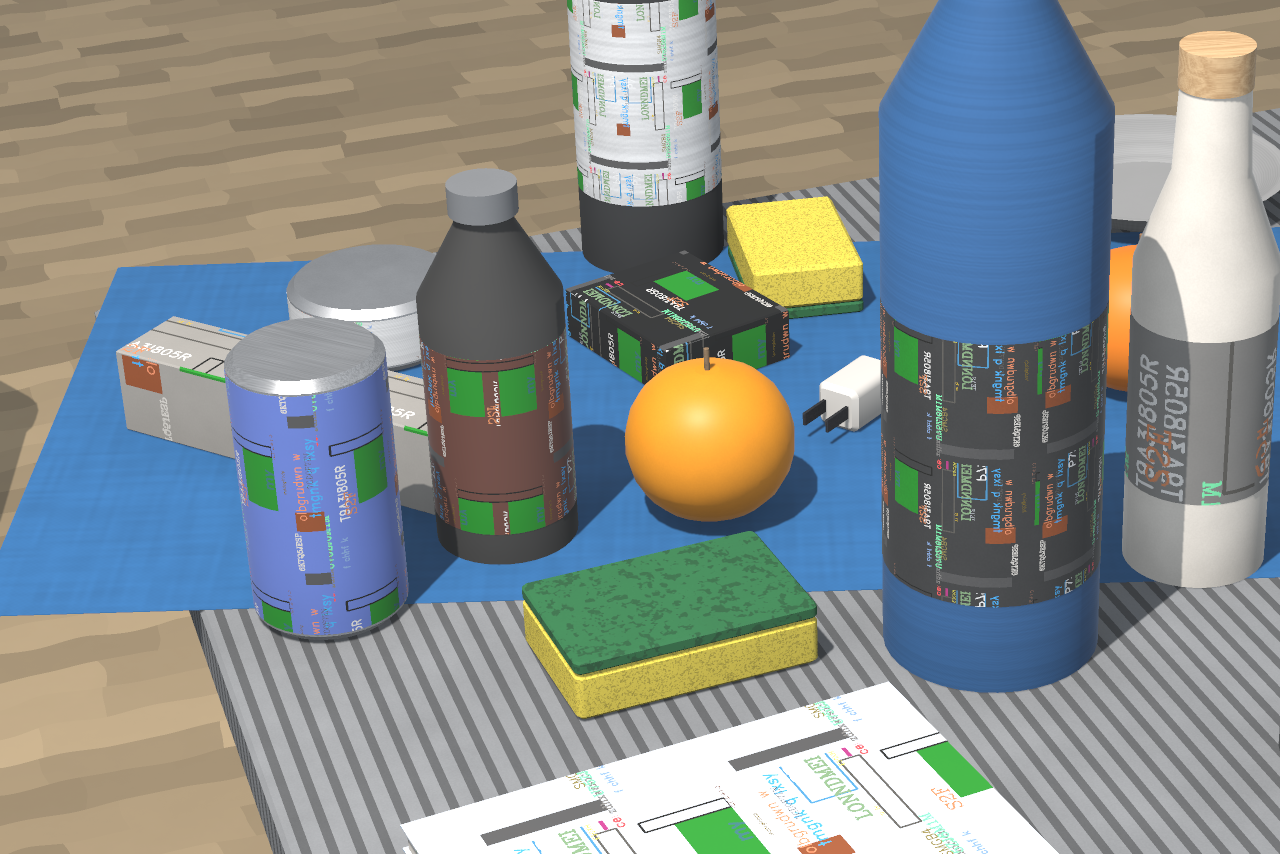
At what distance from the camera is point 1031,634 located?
1.148 meters

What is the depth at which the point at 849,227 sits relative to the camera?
1.563 metres

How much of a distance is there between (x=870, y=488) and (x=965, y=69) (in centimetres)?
30.1

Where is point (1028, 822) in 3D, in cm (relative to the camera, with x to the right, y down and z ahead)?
(14.5, 14.7, 108.2)

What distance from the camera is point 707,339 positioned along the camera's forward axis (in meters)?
1.393

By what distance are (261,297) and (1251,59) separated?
23.13 inches

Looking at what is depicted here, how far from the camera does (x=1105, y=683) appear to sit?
1162 mm

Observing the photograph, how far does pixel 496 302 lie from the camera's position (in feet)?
3.973

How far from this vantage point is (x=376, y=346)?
118.6cm

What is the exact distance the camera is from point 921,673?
1.170 metres

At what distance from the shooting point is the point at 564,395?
124.9 centimetres

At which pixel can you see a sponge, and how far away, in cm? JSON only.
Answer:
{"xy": [669, 623], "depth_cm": 116.4}

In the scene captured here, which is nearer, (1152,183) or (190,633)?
(1152,183)

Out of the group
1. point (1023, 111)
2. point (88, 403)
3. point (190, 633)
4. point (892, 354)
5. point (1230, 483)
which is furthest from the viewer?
point (190, 633)

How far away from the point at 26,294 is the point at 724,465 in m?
1.856

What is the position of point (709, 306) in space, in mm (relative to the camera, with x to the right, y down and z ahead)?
(34, -59, 1421)

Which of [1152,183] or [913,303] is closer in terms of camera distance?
[913,303]

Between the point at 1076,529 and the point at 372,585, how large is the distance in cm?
29.2

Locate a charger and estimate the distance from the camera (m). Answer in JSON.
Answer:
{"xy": [849, 396], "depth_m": 1.347}
